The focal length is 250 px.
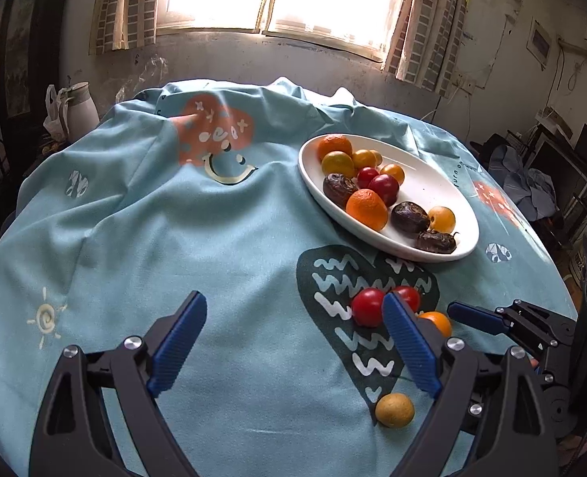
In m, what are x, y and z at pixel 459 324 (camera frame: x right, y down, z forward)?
(0.163, 0.088, 0.192)

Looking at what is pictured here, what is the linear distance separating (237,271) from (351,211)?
4.68 inches

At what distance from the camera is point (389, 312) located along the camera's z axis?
0.110 m

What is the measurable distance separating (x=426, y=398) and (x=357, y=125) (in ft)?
1.399

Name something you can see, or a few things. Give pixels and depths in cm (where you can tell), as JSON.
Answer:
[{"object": "orange tomato", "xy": [438, 323]}, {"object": "white plate", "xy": [426, 176], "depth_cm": 35.5}, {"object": "small yellow fruit", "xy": [395, 410], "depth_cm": 12.1}]

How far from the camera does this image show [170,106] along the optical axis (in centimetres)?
30.0

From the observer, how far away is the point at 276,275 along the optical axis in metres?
0.191

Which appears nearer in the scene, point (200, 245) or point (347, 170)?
point (200, 245)

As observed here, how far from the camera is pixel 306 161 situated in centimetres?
28.6

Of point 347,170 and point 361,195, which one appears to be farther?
point 347,170

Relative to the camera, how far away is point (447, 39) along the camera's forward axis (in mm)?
612

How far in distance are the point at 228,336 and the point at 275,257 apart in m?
0.077

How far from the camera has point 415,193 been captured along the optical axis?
0.333 m

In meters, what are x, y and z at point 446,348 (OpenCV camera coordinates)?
(0.053, 0.039, 0.068)

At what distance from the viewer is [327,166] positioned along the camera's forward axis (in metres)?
0.281

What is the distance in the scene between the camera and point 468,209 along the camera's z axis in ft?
0.940

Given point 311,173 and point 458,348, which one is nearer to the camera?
point 458,348

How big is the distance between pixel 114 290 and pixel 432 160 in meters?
0.529
